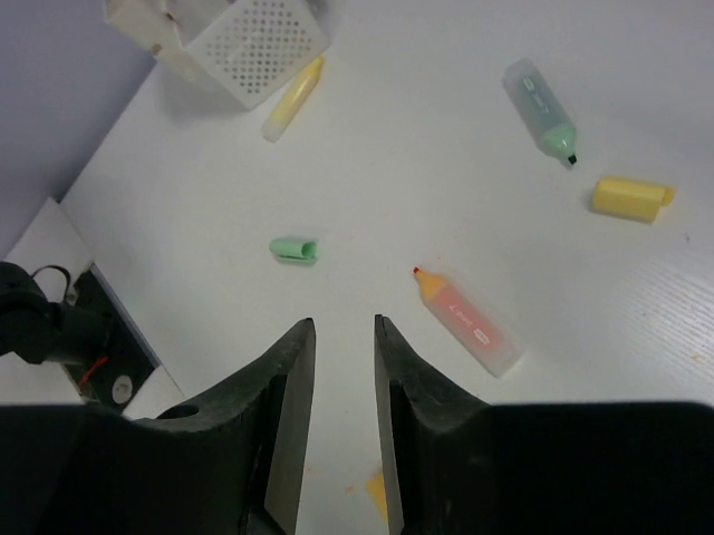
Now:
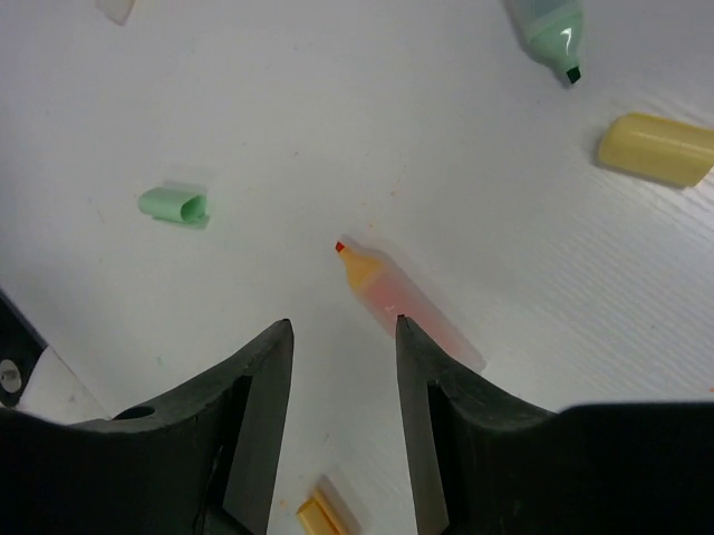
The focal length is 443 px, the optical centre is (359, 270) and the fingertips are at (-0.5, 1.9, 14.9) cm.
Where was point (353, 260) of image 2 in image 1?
[424, 279]
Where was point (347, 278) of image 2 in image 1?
[419, 292]
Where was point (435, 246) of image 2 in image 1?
[485, 269]
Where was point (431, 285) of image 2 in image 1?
[482, 296]
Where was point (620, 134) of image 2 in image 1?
[602, 190]
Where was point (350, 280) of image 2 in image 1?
[422, 294]
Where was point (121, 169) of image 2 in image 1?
[255, 228]
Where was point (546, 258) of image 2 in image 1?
[563, 272]
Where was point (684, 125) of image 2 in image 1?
[641, 182]
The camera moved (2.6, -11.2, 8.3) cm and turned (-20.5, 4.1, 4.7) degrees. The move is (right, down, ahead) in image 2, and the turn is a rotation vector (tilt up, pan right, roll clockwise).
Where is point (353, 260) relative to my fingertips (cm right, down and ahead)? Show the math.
Same point in image 1: (424, 279)
Lens distortion: small
Corrected for the turn = (424, 279) rotated by (20.5, -4.1, -4.7) degrees = (388, 111)
Shift in y = 111 - 260 = -149 px
Pixels from centre = 111 - 270 = -159 px
Depth = (focal length * move down - pixels from centre * move ahead) / shift = (443 * (-11.2) - (-159) * 8.3) / (-149) = (-4961.6 - (-1319.7)) / (-149) = -3641.9 / (-149) = 24.4 cm
Right of the camera = (x - centre x) * depth / focal length = (353 - 359) * 24.4 / 443 = -0.3 cm
Down from the camera = (y - centre y) * depth / focal length = (260 - 270) * 24.4 / 443 = -0.6 cm
From the fingertips = (right, down, depth) - fingertips = (-0.3, -0.6, 24.4) - (-0.5, 1.9, 14.9) = (0.2, -2.5, 9.5) cm
Between the fingers? no
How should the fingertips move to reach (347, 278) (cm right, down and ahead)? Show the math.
Same point in image 1: (419, 292)
Lens distortion: small
Corrected for the turn = (419, 292) rotated by (20.5, -4.1, -4.7) degrees = (384, 126)
Shift in y = 126 - 278 = -152 px
Pixels from centre = 126 - 270 = -144 px
Depth = (focal length * move down - pixels from centre * move ahead) / shift = (443 * (-11.2) - (-144) * 8.3) / (-152) = (-4961.6 - (-1195.2)) / (-152) = -3766.4 / (-152) = 24.8 cm
Right of the camera = (x - centre x) * depth / focal length = (347 - 359) * 24.8 / 443 = -0.7 cm
Down from the camera = (y - centre y) * depth / focal length = (278 - 270) * 24.8 / 443 = 0.4 cm
From the fingertips = (right, down, depth) - fingertips = (-0.7, 0.4, 24.8) - (-0.5, 1.9, 14.9) = (-0.2, -1.5, 9.9) cm
Between the fingers? no
